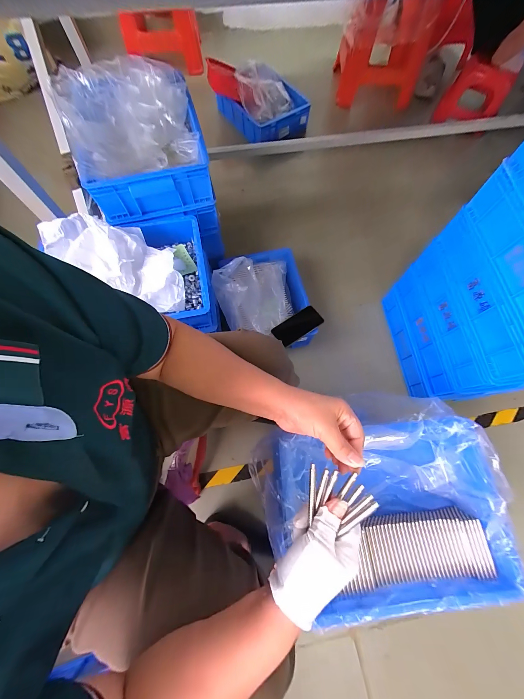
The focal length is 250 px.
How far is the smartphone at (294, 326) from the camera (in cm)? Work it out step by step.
Edge pixels: (277, 339), (318, 313)
Physical span parallel to the image plane ~ 15.6 cm
Apparent span = sqrt((318 - 277)**2 + (339 - 313)**2) = 49 px
Distance = focal length * physical span / apparent span = 250 * 15.6 / 49 = 79.6 cm
